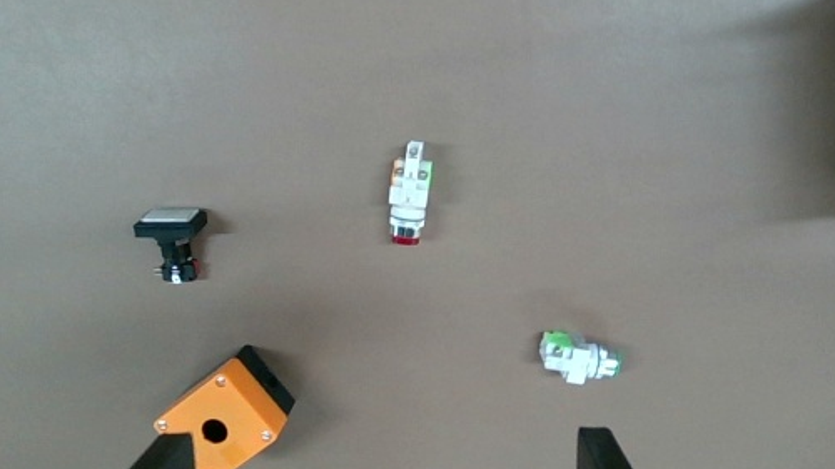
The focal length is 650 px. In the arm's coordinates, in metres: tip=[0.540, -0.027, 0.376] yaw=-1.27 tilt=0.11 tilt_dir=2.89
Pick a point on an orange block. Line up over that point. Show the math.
Orange block: pixel (234, 414)
Spot straight below the gripper: (444, 193)
Error right in the image ≈ -0.167 m
Error up in the image ≈ -0.167 m
Image right, in the arm's axes = (cos(yaw), sin(yaw)) = (cos(-1.27), sin(-1.27)) = (0.296, -0.955)
Image up, in the arm's axes = (-sin(yaw), cos(yaw)) = (0.955, 0.296)
Move = error right × image right + error up × image up = -0.167 × (0.296, -0.955) + (-0.167) × (0.955, 0.296) = (-0.209, 0.110) m
Target = tip + move = (0.540, -0.027) + (-0.209, 0.110) = (0.331, 0.083) m
Length of the move = √((-0.209)² + 0.110²) = 0.236 m
Lined up already (within 0.02 m)? 0.236 ≥ 0.02, so no
